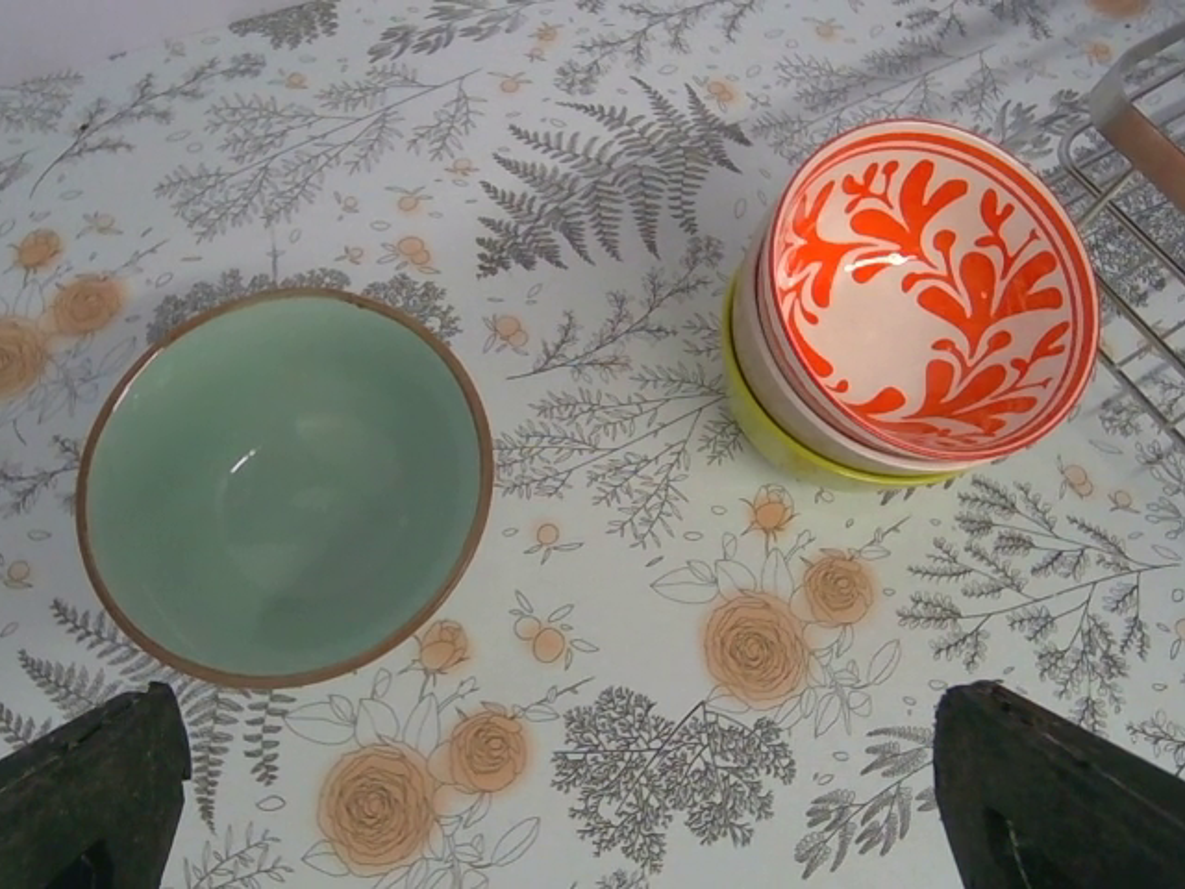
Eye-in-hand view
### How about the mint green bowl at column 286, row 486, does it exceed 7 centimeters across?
Yes.

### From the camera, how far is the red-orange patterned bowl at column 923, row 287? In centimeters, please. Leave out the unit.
30.0

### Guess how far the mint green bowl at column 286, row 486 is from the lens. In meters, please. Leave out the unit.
0.270

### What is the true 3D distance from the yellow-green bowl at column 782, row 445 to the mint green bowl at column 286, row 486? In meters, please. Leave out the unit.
0.172

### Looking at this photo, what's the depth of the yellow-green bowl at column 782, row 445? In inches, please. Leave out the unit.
11.2

